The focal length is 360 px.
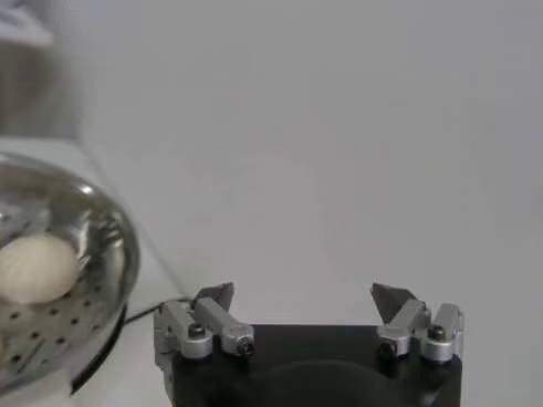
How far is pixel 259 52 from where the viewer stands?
0.481 m

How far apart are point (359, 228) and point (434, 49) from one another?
7.73 inches

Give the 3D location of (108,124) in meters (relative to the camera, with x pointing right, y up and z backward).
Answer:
(-0.351, 0.171, -0.796)

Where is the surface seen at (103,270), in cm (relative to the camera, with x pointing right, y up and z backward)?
(-18.3, -7.3, -40.2)

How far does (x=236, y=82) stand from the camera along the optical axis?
20.42 inches

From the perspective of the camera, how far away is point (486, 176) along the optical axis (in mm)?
315

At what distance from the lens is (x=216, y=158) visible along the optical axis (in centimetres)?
57.4

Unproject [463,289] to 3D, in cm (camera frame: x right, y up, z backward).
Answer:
(18.5, -8.2, -33.9)

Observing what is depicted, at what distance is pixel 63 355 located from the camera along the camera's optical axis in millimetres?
274

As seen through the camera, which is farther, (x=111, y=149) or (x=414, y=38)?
(x=111, y=149)

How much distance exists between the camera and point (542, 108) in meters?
0.282

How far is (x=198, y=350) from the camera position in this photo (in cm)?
14.3

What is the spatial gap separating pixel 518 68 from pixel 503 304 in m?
0.206

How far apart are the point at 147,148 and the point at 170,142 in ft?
0.262

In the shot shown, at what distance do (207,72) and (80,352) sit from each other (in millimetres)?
422

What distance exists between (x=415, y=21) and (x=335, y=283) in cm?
29.6

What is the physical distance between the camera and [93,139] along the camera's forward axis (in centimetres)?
84.9

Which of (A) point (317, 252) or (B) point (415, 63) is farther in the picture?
(A) point (317, 252)

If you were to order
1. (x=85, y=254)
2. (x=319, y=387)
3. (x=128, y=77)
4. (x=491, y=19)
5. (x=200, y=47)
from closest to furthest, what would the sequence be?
1. (x=319, y=387)
2. (x=491, y=19)
3. (x=85, y=254)
4. (x=200, y=47)
5. (x=128, y=77)

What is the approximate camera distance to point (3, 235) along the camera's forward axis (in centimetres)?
41.6

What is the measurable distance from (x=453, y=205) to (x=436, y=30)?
0.165 meters

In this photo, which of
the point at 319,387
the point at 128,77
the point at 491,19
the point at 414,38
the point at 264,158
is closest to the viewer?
the point at 319,387

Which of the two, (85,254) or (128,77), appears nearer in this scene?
(85,254)
